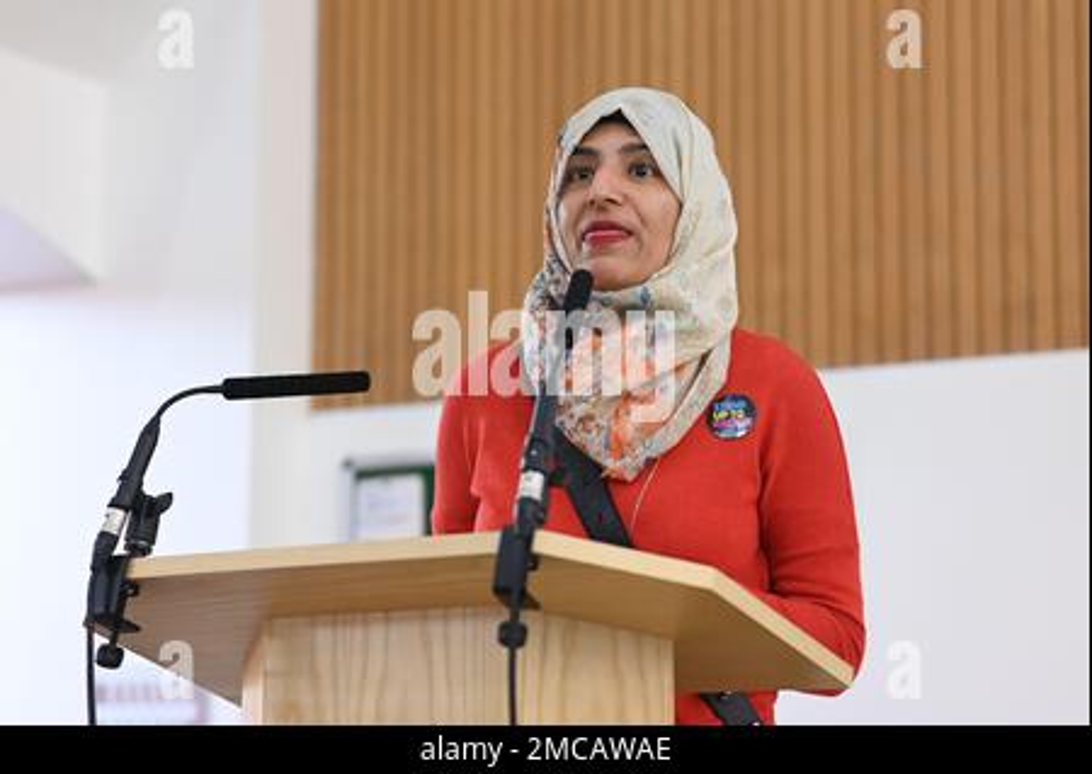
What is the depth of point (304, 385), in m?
4.60
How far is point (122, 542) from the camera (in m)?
4.28
